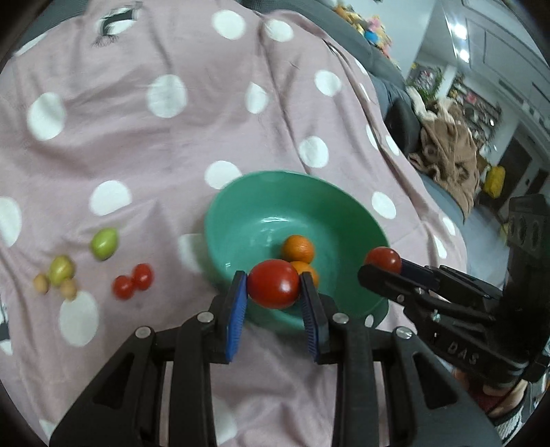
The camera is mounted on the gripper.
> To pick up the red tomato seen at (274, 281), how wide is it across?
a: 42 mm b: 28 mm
b
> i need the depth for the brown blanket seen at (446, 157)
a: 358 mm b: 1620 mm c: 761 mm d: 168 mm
c
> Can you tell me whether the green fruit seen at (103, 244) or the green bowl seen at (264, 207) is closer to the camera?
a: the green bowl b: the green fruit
b
